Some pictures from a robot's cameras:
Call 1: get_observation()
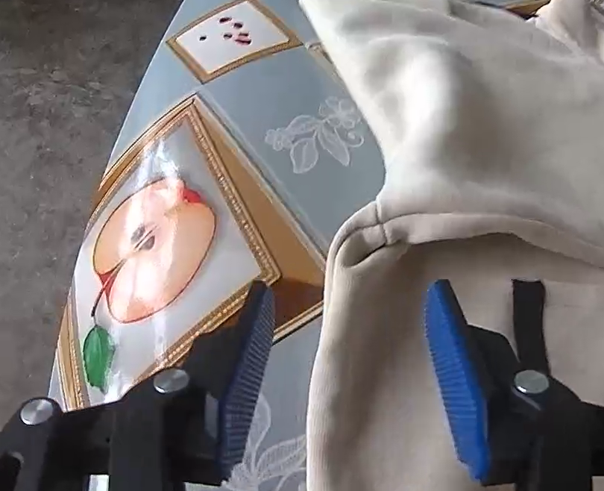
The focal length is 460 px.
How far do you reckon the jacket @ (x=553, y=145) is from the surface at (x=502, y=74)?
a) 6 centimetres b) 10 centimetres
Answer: a) 6 centimetres
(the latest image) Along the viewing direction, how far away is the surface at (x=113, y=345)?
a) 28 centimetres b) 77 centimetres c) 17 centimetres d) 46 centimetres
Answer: c) 17 centimetres
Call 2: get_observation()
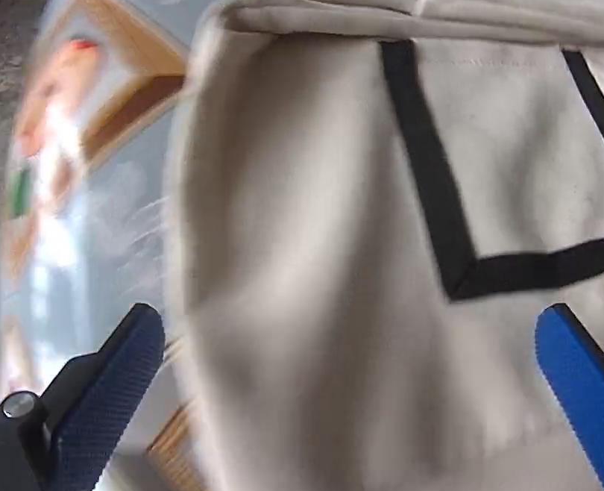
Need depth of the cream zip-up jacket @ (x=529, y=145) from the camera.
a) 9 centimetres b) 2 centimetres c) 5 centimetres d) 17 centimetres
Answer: d) 17 centimetres
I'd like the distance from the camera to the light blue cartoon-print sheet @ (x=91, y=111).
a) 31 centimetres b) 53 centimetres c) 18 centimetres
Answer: c) 18 centimetres
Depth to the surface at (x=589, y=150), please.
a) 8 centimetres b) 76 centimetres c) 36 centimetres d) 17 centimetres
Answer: d) 17 centimetres
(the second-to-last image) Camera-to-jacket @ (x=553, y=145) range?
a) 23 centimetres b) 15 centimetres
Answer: a) 23 centimetres
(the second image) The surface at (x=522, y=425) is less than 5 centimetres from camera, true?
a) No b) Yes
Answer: a) No
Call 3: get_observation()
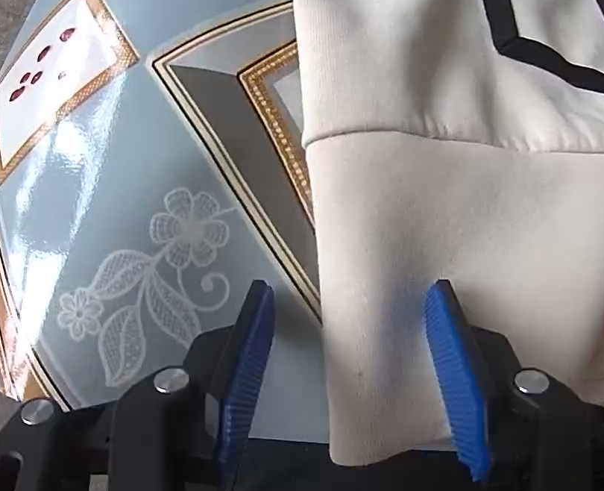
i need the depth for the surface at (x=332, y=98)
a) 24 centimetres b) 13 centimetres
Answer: b) 13 centimetres
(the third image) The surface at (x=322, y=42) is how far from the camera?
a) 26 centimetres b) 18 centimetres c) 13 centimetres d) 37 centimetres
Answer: c) 13 centimetres
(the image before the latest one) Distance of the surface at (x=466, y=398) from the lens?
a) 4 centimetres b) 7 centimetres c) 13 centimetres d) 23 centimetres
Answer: c) 13 centimetres
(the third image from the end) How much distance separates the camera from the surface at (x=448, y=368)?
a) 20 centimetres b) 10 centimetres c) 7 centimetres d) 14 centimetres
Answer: b) 10 centimetres
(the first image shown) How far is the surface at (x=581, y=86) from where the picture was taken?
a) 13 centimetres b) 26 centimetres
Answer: b) 26 centimetres
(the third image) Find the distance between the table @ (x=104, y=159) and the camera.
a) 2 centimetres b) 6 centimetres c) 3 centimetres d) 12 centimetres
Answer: d) 12 centimetres
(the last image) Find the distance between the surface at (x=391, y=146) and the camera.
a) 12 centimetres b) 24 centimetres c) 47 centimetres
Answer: a) 12 centimetres
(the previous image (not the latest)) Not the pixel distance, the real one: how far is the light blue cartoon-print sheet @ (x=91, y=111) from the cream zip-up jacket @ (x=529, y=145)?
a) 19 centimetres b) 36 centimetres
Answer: a) 19 centimetres
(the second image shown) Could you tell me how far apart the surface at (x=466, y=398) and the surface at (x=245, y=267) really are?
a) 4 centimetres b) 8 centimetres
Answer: b) 8 centimetres
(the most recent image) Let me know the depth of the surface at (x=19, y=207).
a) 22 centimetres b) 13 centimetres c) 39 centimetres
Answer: b) 13 centimetres
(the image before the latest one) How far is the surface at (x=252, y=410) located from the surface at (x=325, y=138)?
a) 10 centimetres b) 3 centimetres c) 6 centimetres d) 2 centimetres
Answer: a) 10 centimetres
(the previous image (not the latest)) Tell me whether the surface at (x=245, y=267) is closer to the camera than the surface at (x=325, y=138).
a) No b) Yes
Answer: b) Yes
